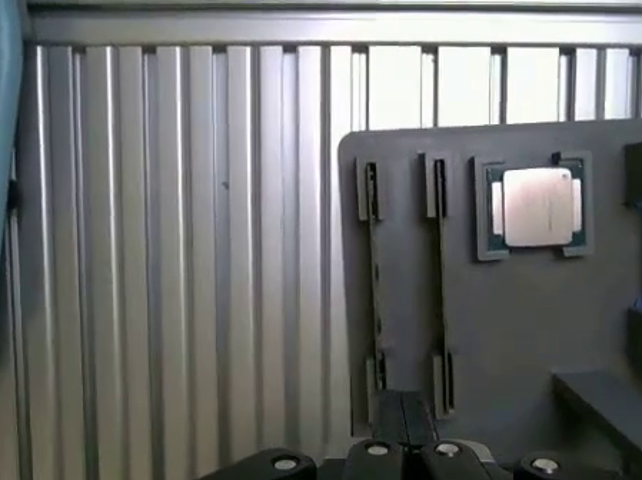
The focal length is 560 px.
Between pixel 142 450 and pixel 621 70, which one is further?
pixel 142 450

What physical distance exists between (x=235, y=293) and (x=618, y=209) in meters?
0.225

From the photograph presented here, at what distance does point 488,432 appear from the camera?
320mm

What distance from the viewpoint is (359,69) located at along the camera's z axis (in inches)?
12.80

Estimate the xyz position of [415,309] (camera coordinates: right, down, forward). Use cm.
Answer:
(5.4, 4.0, 31.9)

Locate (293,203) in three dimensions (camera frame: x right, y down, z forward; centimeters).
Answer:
(-1.5, -2.1, 33.0)

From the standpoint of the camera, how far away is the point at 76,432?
34.0cm

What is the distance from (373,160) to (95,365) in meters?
0.204

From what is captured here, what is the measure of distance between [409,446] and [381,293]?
8.00 inches

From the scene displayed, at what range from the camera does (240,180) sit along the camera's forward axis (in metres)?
0.329

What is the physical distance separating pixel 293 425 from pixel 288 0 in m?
0.246

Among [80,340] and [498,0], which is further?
[80,340]

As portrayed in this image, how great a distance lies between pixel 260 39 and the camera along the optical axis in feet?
1.063

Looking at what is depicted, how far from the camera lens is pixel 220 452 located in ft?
1.101

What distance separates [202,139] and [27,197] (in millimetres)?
108

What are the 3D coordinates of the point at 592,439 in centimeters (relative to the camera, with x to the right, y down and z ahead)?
(15.9, 11.7, 31.8)

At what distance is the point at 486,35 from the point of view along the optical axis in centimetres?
31.7

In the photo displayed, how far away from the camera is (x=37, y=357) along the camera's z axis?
0.339 metres

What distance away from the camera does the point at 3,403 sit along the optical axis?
1.121ft

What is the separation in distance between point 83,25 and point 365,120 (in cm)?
17.0
